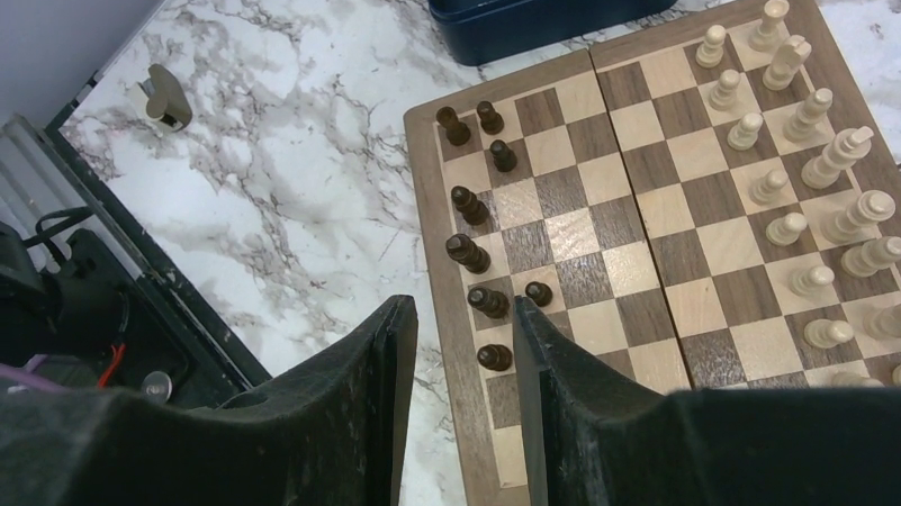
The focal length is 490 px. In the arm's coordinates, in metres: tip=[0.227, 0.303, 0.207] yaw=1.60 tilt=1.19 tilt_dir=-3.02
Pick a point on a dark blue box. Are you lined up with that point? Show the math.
Dark blue box: at (505, 11)
Spot straight below the gripper: (539, 352)
Gap right in the picture ≈ -0.007 m
Gap up in the picture ≈ 0.230 m
Picture right, in the arm's axes = (cos(yaw), sin(yaw)) = (cos(1.60), sin(1.60)) = (-0.029, 1.000)
Picture up, in the arm's axes = (-sin(yaw), cos(yaw)) = (-1.000, -0.029)
Move = gap right · picture right + gap up · picture up = -0.007 · (-0.029, 1.000) + 0.230 · (-1.000, -0.029) = (-0.230, -0.014) m
New position = tip + move = (0.227, 0.303) + (-0.230, -0.014) = (-0.003, 0.289) m
Distance to move = √((-0.230)² + (-0.014)²) = 0.230 m
Lined up (within 0.02 m)? 0.230 ≥ 0.02, so no
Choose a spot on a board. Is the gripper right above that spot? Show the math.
Board: at (627, 222)
Spot straight below the gripper: (539, 352)
Gap right in the picture ≈ 0.059 m
Gap up in the picture ≈ 0.078 m
Picture right, in the arm's axes = (cos(yaw), sin(yaw)) = (cos(1.60), sin(1.60)) = (-0.029, 1.000)
Picture up, in the arm's axes = (-sin(yaw), cos(yaw)) = (-1.000, -0.029)
Move = gap right · picture right + gap up · picture up = 0.059 · (-0.029, 1.000) + 0.078 · (-1.000, -0.029) = (-0.080, 0.057) m
New position = tip + move = (0.227, 0.303) + (-0.080, 0.057) = (0.147, 0.360) m
Distance to move = √((-0.080)² + 0.057²) = 0.098 m
Lined up (within 0.02 m)? 0.098 ≥ 0.02, so no
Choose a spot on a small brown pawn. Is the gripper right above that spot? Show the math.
Small brown pawn: at (454, 128)
Spot straight below the gripper: (539, 352)
Gap right in the picture ≈ -0.048 m
Gap up in the picture ≈ 0.150 m
Picture right, in the arm's axes = (cos(yaw), sin(yaw)) = (cos(1.60), sin(1.60)) = (-0.029, 1.000)
Picture up, in the arm's axes = (-sin(yaw), cos(yaw)) = (-1.000, -0.029)
Move = gap right · picture right + gap up · picture up = -0.048 · (-0.029, 1.000) + 0.150 · (-1.000, -0.029) = (-0.149, -0.052) m
New position = tip + move = (0.227, 0.303) + (-0.149, -0.052) = (0.078, 0.251) m
Distance to move = √((-0.149)² + (-0.052)²) = 0.158 m
Lined up (within 0.02 m)? 0.158 ≥ 0.02, so no
